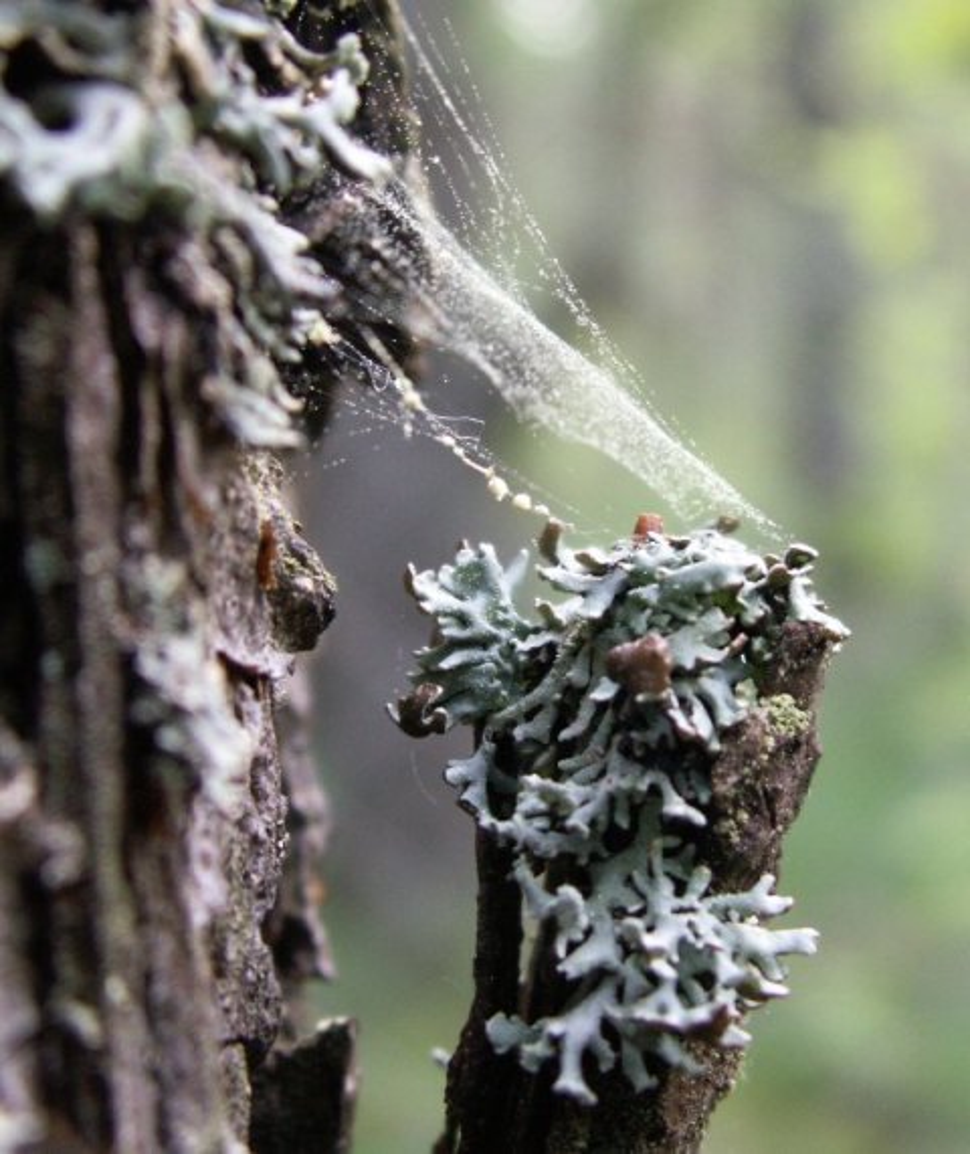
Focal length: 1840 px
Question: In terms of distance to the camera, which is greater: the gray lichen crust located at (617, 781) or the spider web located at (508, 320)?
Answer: The spider web

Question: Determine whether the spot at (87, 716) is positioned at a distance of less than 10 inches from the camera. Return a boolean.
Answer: True

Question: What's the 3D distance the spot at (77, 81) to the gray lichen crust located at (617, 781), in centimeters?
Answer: Approx. 6.8 centimeters

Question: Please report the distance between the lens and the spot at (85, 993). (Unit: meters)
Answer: Approx. 0.124 meters

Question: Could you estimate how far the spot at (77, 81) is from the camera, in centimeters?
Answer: Approx. 12.4 centimeters

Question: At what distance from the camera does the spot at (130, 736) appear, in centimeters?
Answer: Approx. 12.5 centimeters

